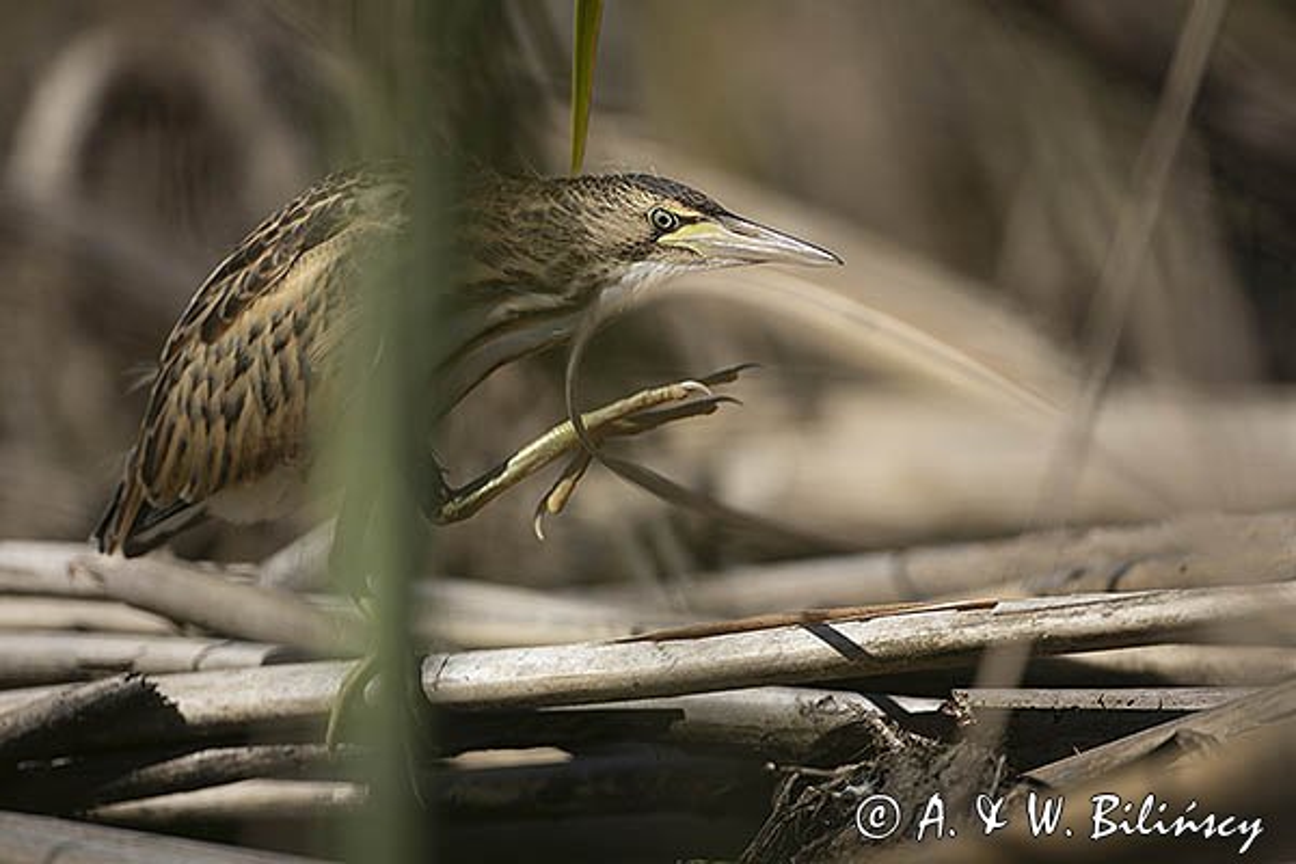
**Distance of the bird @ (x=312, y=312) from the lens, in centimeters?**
roughly 97.5 cm

